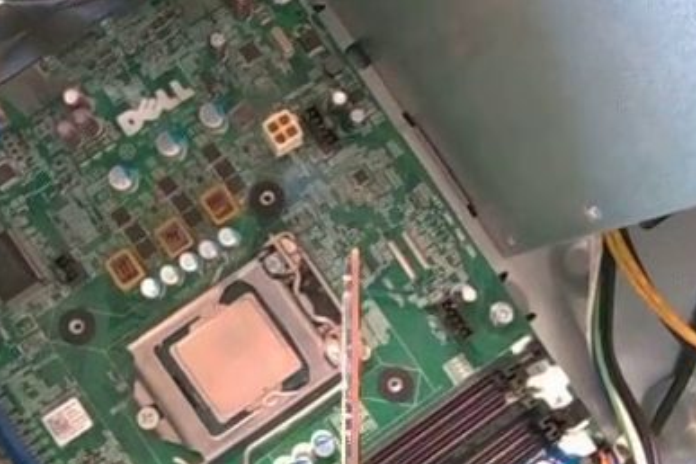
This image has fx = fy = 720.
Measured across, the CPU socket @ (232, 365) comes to 2.8 inches.
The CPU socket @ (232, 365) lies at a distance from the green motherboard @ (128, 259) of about 1.9 inches.
